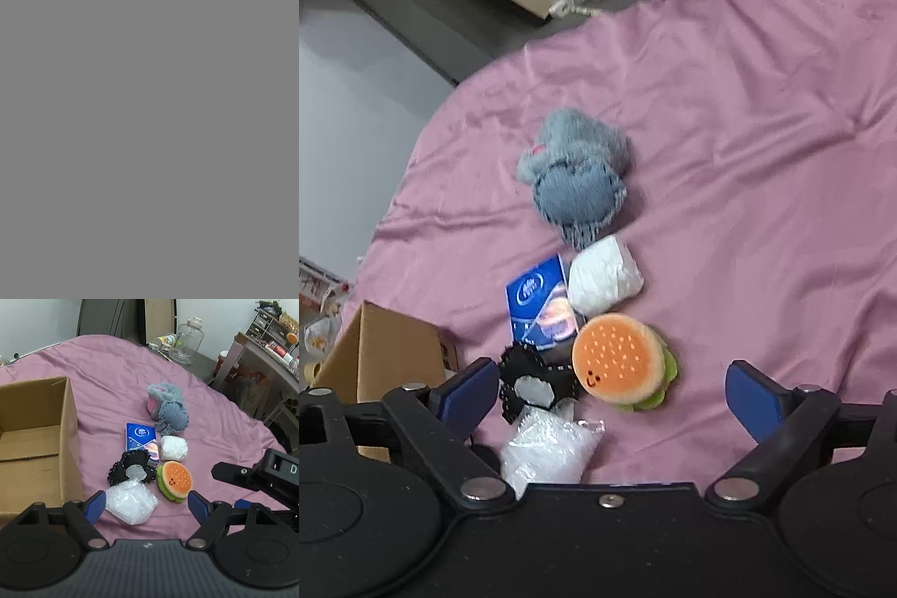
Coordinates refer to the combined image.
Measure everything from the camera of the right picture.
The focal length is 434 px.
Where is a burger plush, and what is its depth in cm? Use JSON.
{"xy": [620, 362], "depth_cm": 23.1}
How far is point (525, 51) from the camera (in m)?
0.57
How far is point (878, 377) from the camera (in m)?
0.18
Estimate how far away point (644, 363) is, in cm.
22.6
